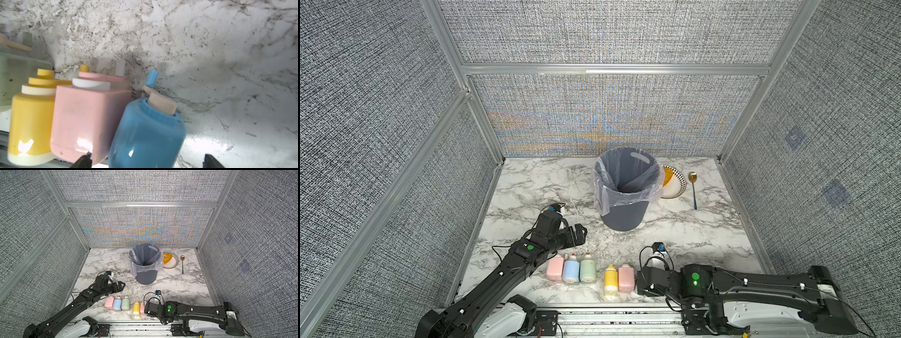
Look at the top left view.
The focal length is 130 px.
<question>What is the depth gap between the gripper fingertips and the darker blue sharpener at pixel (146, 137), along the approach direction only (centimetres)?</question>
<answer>About 1.4 centimetres along the axis.</answer>
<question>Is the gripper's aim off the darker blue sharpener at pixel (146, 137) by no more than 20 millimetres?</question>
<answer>Yep</answer>
